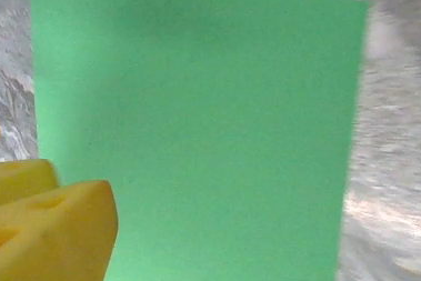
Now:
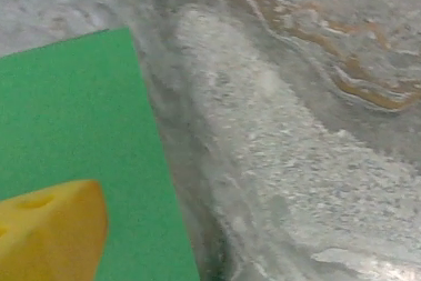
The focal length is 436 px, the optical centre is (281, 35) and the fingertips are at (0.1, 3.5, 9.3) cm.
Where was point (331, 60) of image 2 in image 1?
out of view
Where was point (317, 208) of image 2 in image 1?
[418, 208]
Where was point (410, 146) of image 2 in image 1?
out of view
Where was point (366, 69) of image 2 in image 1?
out of view
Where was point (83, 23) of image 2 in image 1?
out of view
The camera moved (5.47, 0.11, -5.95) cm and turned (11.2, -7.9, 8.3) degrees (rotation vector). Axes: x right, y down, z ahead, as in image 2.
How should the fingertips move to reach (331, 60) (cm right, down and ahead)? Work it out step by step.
Match in image 1: out of view, so can't triangulate
Depth by eye ~ 16.4 cm
Right of the camera = (x - centre x) * depth / focal length = (331 - 281) * 16.4 / 436 = 1.9 cm
Down from the camera = (y - centre y) * depth / focal length = (60 - 35) * 16.4 / 436 = 0.9 cm
Offset = (right, down, depth) - fingertips = (1.9, 0.9, 16.4) - (0.1, 3.5, 9.3) = (1.8, -2.6, 7.1) cm
Between the fingers? no
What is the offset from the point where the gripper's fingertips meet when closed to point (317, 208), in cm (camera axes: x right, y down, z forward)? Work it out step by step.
Match in image 1: (418, 208)
Lens distortion: small
Corrected for the turn = (418, 208) rotated by (-11.2, 7.9, -8.3) degrees = (542, 300)
Shift in x = 542 - 317 = 225 px
Pixels from centre = 542 - 281 = 261 px
Depth = (focal length * move right - pixels from centre * move ahead) / shift = (436 * 5.47 - 261 * (-5.95)) / 225 = (2384.92 - (-1552.95)) / 225 = 3937.87 / 225 = 17.5 cm
Right of the camera = (x - centre x) * depth / focal length = (317 - 281) * 17.5 / 436 = 1.4 cm
Down from the camera = (y - centre y) * depth / focal length = (208 - 35) * 17.5 / 436 = 6.9 cm
Offset = (right, down, depth) - fingertips = (1.4, 6.9, 17.5) - (0.1, 3.5, 9.3) = (1.3, 3.4, 8.2) cm
Between the fingers? no
